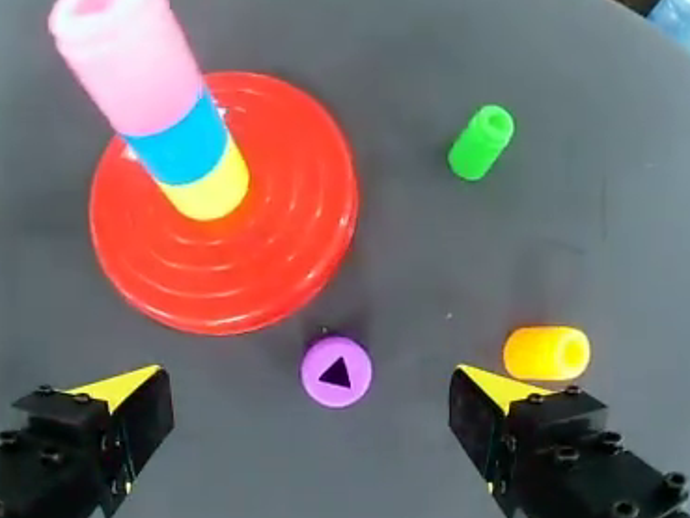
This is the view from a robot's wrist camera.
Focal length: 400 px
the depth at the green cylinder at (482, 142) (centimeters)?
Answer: 20.9 cm, roughly.
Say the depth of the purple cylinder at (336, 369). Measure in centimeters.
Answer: Around 17.0 cm.
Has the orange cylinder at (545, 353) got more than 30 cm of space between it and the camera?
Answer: No
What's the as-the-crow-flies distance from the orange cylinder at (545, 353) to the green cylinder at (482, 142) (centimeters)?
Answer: Close to 12.1 cm.
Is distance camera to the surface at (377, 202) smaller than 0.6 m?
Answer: Yes
